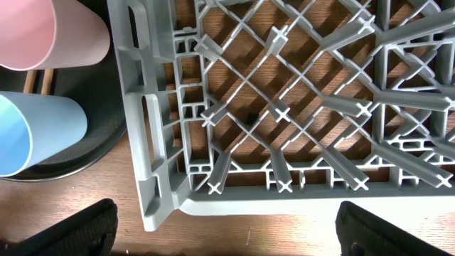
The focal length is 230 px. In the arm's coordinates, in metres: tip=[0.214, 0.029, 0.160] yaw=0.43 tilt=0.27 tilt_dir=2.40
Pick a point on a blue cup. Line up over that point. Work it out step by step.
Blue cup: pixel (35, 135)
Going straight down, the gripper lands at: (242, 133)
Offset right in the image ≈ -0.175 m
Offset up in the image ≈ 0.009 m
Image right, in the arm's axes = (cos(yaw), sin(yaw)) = (cos(0.43), sin(0.43)) = (0.909, 0.417)
Image up, in the arm's axes = (-sin(yaw), cos(yaw)) = (-0.417, 0.909)
Move = offset right × image right + offset up × image up = -0.175 × (0.909, 0.417) + 0.009 × (-0.417, 0.909) = (-0.163, -0.065) m
Goal = tip + move = (0.214, 0.029) + (-0.163, -0.065) = (0.051, -0.036) m
Length of the move = √((-0.163)² + (-0.065)²) = 0.175 m
Lined up before the move (within 0.02 m)? 0.175 ≥ 0.02, so no
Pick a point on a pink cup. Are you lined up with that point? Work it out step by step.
Pink cup: pixel (71, 35)
Going straight down, the gripper lands at: (242, 133)
Offset right in the image ≈ -0.139 m
Offset up in the image ≈ 0.091 m
Image right, in the arm's axes = (cos(yaw), sin(yaw)) = (cos(0.43), sin(0.43)) = (0.909, 0.417)
Image up, in the arm's axes = (-sin(yaw), cos(yaw)) = (-0.417, 0.909)
Move = offset right × image right + offset up × image up = -0.139 × (0.909, 0.417) + 0.091 × (-0.417, 0.909) = (-0.164, 0.025) m
Goal = tip + move = (0.214, 0.029) + (-0.164, 0.025) = (0.050, 0.054) m
Length of the move = √((-0.164)² + 0.025²) = 0.166 m
Lined up (within 0.02 m)? 0.166 ≥ 0.02, so no
